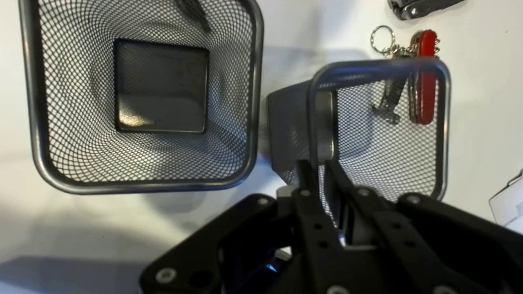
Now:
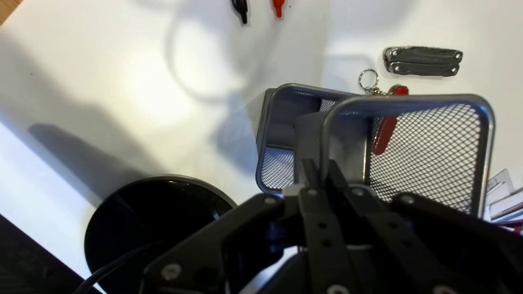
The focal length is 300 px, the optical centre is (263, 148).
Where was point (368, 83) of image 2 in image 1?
[383, 43]
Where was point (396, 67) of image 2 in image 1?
[413, 11]
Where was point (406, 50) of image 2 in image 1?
out of view
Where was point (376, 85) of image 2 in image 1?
[393, 42]
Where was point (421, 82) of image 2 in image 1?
[443, 17]
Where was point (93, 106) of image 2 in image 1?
[61, 212]
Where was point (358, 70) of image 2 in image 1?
[366, 33]
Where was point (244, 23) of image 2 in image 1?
[207, 30]
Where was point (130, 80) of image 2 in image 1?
hidden
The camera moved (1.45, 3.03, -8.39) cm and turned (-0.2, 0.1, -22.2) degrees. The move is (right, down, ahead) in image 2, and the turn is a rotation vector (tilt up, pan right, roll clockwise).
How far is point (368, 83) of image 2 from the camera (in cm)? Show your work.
Same point in image 1: (383, 43)
Lens distortion: small
Without the rotation = (383, 43) rotated by (0.2, -0.1, 22.2) degrees = (413, 95)
Disparity in x = 413 − 368 = 45 px
Pixels from centre = 413 − 263 = 150 px
Depth = (focal length × move right − pixels from centre × move ahead) ÷ disparity = (300 × 1.45 − 150 × (-8.39)) ÷ 45 = (435 − (-1258.5)) ÷ 45 = 1693.5 ÷ 45 = 37.6 cm
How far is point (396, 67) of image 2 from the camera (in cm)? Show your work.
Same point in image 1: (413, 11)
Lens distortion: small
Without the rotation = (413, 11) rotated by (0.2, -0.1, 22.2) degrees = (453, 77)
Disparity in x = 453 − 396 = 57 px
Pixels from centre = 453 − 263 = 190 px
Depth = (focal length × move right − pixels from centre × move ahead) ÷ disparity = (300 × 1.45 − 190 × (-8.39)) ÷ 57 = (435 − (-1594.1)) ÷ 57 = 2029.1 ÷ 57 = 35.6 cm
